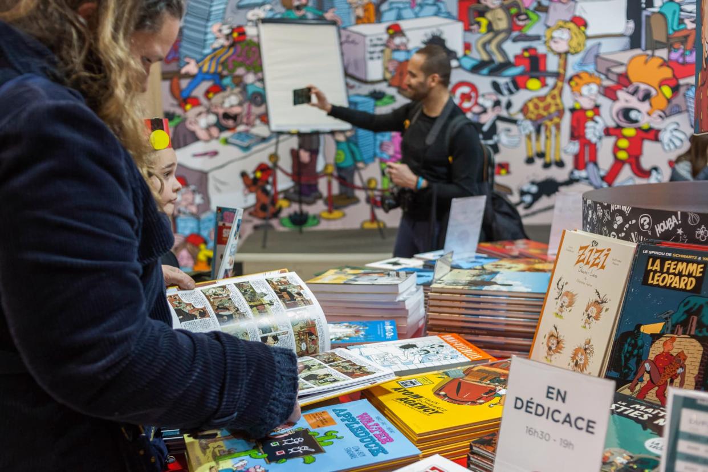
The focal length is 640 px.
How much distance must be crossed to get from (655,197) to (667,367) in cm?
39

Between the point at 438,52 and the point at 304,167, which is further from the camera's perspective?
the point at 304,167

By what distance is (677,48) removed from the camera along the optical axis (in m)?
4.80

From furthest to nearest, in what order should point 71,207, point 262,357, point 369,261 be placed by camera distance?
point 369,261 > point 262,357 > point 71,207

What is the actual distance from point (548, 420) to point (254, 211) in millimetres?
4622

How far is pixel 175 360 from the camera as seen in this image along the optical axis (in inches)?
28.9

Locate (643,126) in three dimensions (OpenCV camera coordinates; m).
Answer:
(2.21, -0.84, 4.88)

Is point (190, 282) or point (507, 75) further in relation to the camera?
point (507, 75)

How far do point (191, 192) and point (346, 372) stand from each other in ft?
14.2

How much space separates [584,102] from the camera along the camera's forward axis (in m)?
4.90

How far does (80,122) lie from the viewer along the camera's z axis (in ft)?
2.16

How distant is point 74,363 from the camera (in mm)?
663

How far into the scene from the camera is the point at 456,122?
302cm

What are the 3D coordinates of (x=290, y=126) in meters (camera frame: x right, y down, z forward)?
(-0.46, -0.78, 4.60)

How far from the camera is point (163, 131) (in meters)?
1.55

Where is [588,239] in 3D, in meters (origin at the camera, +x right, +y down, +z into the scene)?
(0.39, 0.01, 1.07)

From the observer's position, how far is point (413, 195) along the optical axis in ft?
10.1

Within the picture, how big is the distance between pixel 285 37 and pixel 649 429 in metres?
4.21

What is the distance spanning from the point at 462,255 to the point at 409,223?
104 centimetres

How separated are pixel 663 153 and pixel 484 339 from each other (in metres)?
4.11

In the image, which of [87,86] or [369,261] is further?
[369,261]

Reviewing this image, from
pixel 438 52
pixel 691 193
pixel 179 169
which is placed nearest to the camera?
pixel 691 193

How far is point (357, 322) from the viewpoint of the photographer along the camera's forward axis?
1.55m
